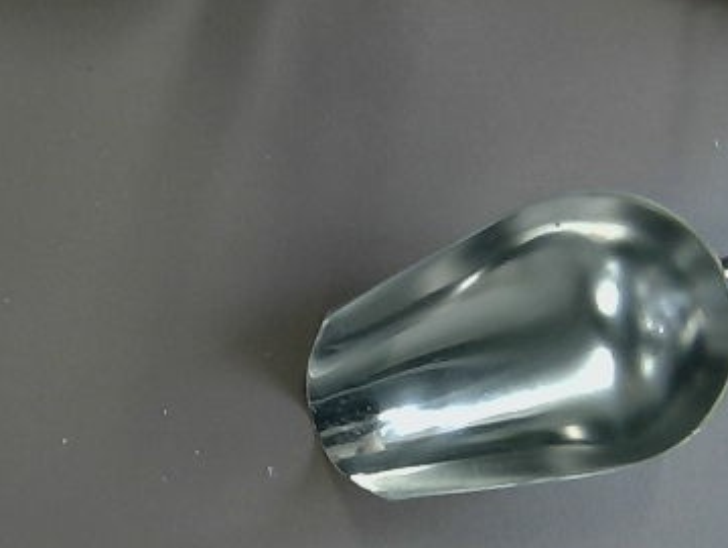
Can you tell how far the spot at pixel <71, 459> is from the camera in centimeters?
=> approx. 32.7 cm
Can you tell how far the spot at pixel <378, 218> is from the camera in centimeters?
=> approx. 37.0 cm
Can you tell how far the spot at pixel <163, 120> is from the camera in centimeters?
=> approx. 36.6 cm
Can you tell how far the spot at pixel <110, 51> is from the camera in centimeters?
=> approx. 37.0 cm
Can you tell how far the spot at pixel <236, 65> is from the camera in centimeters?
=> approx. 37.7 cm
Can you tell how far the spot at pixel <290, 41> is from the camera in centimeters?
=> approx. 38.3 cm
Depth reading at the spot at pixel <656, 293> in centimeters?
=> approx. 34.4 cm
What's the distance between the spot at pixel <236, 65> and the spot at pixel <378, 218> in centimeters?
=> approx. 8.3 cm
